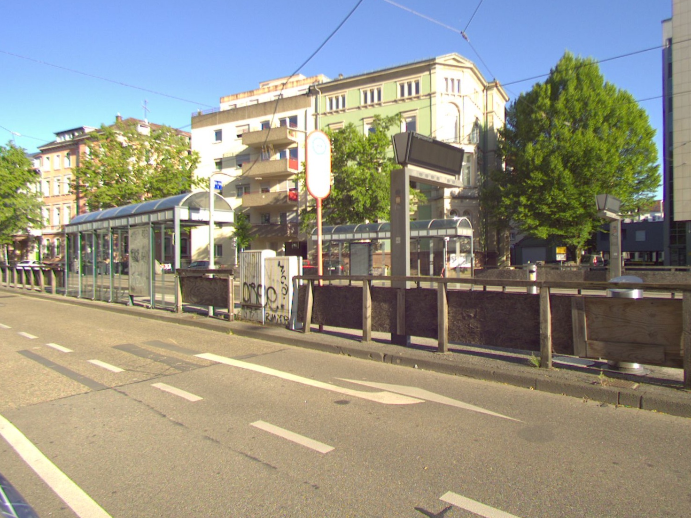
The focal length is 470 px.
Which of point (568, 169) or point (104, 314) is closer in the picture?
point (104, 314)

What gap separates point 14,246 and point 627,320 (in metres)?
77.4

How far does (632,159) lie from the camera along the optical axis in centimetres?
2943

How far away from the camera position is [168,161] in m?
44.3

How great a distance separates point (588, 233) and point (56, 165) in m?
62.0

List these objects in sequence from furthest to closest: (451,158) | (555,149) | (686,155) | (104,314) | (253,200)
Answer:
(253,200) → (686,155) → (555,149) → (104,314) → (451,158)

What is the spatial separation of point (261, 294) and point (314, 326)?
1.22 m

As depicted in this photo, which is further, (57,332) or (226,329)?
(57,332)

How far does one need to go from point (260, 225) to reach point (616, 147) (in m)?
29.6

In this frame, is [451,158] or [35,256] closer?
[451,158]

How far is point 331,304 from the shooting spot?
316 inches

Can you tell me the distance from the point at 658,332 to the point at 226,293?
7.88 meters

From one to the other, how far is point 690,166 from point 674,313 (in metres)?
35.2

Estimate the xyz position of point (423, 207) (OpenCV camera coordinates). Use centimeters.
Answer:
(599, -385, 3571)

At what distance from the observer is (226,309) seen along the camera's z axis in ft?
33.0

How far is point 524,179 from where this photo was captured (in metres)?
30.0

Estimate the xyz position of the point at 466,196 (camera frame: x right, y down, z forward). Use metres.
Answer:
(9.00, -4.55, 34.35)

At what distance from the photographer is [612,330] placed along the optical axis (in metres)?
4.93

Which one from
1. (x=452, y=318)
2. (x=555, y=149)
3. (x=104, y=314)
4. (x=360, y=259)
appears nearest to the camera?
(x=452, y=318)

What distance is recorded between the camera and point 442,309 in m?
6.35

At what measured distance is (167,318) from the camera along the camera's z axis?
430 inches

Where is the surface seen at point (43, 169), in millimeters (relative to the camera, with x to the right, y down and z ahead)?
(-39050, -11274, 62588)

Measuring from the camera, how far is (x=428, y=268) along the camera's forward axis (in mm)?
35411
